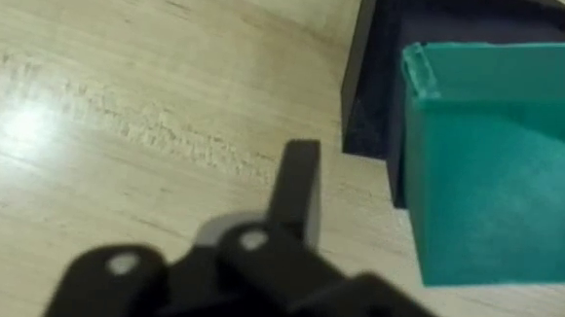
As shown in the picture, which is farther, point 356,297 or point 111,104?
point 111,104

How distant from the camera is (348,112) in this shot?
25.2 centimetres

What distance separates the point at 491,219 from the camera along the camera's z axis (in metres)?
0.153

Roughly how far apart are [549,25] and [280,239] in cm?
15.1

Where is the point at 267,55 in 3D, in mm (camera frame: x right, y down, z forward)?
(-6, -45, 311)

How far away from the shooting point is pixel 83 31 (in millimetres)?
316

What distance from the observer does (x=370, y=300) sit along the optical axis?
9.3 centimetres

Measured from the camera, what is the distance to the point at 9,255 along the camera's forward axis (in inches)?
14.23

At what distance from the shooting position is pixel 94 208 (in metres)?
0.348

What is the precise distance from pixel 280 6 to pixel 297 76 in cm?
3.2

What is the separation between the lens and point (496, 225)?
153 mm

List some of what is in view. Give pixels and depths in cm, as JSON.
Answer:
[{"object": "green cube", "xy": [525, 187], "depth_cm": 14.9}, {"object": "smaller black cube", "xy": [476, 26], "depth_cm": 22.7}, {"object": "larger black cube", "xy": [367, 60], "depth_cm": 23.6}]

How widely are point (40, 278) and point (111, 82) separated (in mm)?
106

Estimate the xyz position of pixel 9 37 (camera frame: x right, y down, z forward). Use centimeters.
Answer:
(-11.5, -5.2, 32.0)

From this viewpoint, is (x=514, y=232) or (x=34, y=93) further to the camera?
(x=34, y=93)

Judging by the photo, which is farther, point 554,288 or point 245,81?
point 554,288

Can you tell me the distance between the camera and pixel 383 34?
23.2cm

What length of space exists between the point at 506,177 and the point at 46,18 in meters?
0.231
